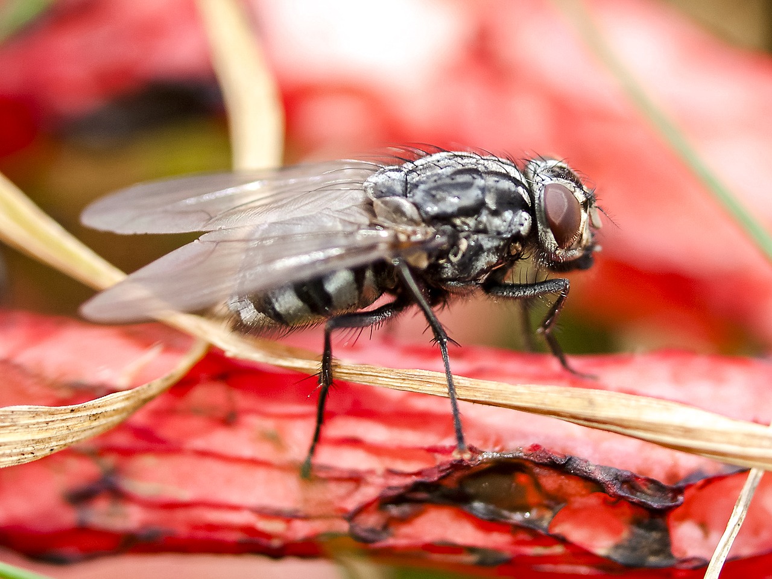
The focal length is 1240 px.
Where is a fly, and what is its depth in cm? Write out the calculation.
Pixel: (351, 246)
Edges: (81, 308), (598, 227)
Size in the image = sqrt((598 - 81)^2 + (308 - 227)^2) = 523 px
Real size: about 1.1 cm
Depth = focal length * real size / size in the image = 1240 * 1.1 / 523 = 2.6 cm
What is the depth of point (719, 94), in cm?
3.3
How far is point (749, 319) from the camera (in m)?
0.031
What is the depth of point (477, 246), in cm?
2.6
